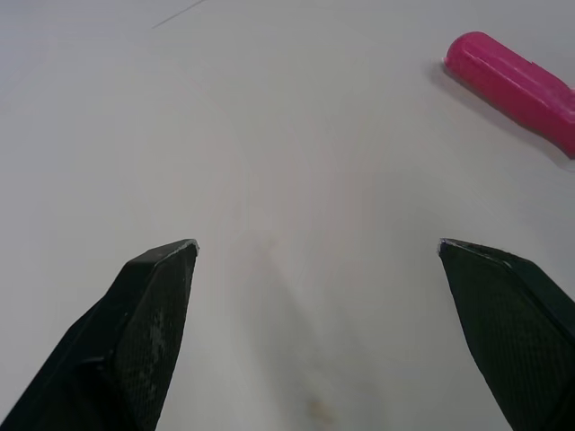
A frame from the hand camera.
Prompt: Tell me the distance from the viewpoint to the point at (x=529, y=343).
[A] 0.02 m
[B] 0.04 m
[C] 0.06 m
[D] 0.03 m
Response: [C]

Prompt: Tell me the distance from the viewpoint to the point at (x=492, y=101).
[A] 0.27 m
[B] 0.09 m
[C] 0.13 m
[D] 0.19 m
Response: [D]

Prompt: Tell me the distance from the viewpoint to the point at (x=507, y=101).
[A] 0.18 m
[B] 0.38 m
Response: [A]

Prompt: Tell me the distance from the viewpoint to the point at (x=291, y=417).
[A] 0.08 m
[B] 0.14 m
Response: [B]

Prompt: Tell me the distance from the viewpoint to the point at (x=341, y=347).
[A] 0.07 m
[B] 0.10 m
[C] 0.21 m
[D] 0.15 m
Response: [D]

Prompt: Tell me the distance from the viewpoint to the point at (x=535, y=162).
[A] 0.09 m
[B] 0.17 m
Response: [B]

